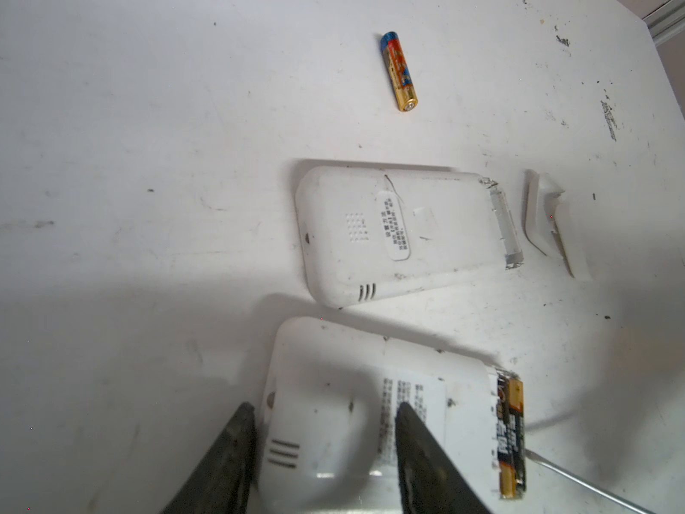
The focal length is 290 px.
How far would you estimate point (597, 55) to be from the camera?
14.10 inches

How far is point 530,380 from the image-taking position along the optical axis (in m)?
0.169

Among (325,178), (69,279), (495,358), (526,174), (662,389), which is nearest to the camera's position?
(69,279)

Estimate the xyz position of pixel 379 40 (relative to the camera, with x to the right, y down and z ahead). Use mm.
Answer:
(21, -120, 170)

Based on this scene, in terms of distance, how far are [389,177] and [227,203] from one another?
69 millimetres

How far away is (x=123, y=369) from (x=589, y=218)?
0.319 meters

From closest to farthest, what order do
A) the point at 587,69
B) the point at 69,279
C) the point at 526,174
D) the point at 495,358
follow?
1. the point at 69,279
2. the point at 495,358
3. the point at 526,174
4. the point at 587,69

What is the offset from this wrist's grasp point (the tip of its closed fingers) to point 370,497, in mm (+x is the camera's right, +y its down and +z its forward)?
(16, 23, 0)

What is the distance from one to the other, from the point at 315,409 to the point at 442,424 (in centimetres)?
5.3

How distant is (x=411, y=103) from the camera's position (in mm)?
162

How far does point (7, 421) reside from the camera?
0.070m

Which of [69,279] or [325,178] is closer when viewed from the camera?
[69,279]

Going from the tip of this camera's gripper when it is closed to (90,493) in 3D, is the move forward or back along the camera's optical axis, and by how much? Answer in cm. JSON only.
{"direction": "back", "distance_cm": 2.0}

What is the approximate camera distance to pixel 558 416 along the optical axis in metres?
0.174

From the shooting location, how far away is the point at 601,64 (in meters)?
0.357

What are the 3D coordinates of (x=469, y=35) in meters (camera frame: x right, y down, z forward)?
(0.096, -0.158, 0.223)

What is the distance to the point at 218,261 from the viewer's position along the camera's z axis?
0.333 feet

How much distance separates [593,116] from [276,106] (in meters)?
0.341

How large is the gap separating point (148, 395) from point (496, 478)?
0.441 ft

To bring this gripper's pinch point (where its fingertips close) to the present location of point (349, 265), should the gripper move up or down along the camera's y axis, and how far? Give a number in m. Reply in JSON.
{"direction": "up", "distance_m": 0.046}

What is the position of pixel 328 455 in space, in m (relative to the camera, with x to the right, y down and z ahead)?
(-0.005, 0.057, 0.091)

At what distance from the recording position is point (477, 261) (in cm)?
14.4

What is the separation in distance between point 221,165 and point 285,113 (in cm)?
3.9

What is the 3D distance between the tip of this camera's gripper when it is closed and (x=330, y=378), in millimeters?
12

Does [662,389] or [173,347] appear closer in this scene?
[173,347]

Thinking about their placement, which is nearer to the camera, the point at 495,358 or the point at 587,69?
the point at 495,358

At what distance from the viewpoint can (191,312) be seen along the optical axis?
0.095m
